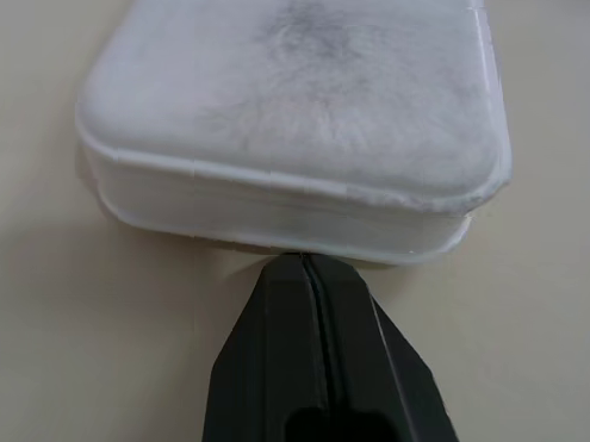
Estimate the depth separation of the spot at column 376, row 268 relative to the spot at column 255, row 86.

2.2 cm farther.

How far is the spot at column 339, row 366 from me, looking through this camera?

It's roughly 6.1 cm from the lens.

Range to the spot at column 408, row 151?

Roughly 8.0 cm from the viewpoint.

What's the spatial distance between the spot at column 408, row 151 and the spot at column 376, row 268?

They're about 3.5 cm apart.

What is the distance between the camera and the spot at column 260, row 107?

I'd estimate 8.3 cm.

What depth does the camera see the spot at column 435, row 44 at?

Approximately 9.8 cm.

